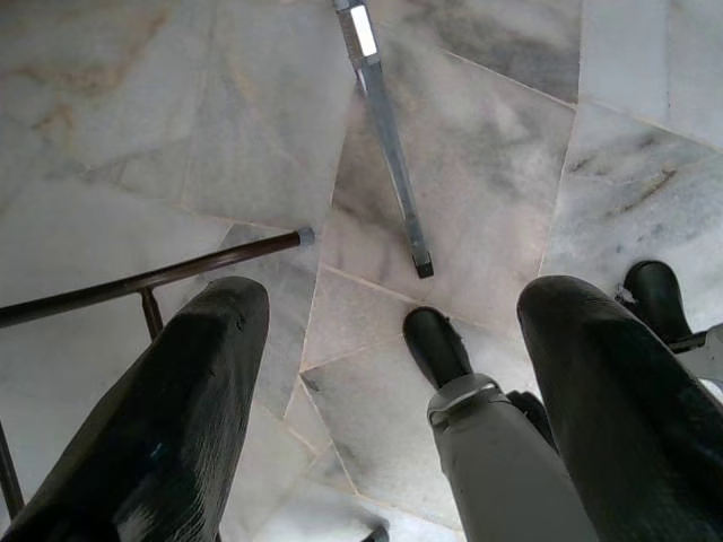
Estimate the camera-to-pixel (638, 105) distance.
0.634 meters
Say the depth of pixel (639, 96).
0.633 meters
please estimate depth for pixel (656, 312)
0.616 meters
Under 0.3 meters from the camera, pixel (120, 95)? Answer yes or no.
No
